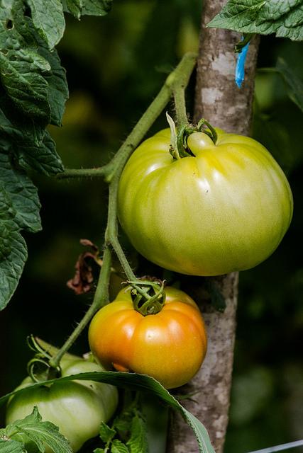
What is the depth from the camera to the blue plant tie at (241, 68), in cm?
96.4
